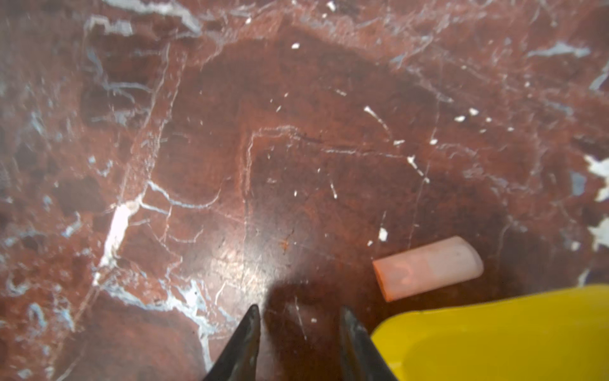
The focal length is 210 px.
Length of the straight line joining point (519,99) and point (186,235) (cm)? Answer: around 16.7 cm
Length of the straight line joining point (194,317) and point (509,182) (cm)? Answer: around 15.7 cm
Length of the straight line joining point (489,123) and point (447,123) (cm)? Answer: around 1.7 cm
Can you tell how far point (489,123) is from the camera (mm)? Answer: around 94 mm
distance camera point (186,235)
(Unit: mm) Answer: around 114 mm
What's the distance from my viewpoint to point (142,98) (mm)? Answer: around 124 mm
